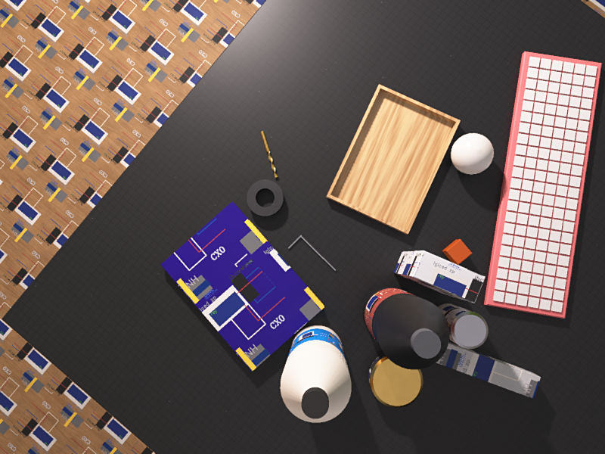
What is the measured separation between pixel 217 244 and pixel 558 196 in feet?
1.885

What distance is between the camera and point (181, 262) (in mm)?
857

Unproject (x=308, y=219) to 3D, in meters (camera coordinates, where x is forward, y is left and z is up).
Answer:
(0.875, -0.011, 0.014)

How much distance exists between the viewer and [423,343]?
55.1cm

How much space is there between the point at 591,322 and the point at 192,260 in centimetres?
67.3

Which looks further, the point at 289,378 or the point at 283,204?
the point at 283,204

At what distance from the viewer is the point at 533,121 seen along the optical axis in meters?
0.854

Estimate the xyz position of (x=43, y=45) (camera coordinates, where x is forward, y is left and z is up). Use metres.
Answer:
(1.682, 0.854, 0.597)

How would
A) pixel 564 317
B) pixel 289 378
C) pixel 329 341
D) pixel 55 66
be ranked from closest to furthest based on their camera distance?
pixel 289 378, pixel 329 341, pixel 564 317, pixel 55 66

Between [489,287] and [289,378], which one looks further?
[489,287]

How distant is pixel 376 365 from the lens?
0.825 metres

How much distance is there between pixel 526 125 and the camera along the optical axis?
2.803 ft

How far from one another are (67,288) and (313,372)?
20.18 inches

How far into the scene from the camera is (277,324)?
84.6cm

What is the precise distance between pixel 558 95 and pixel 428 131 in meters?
0.223

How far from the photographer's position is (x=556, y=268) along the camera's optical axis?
33.14 inches

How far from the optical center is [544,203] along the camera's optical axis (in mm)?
846
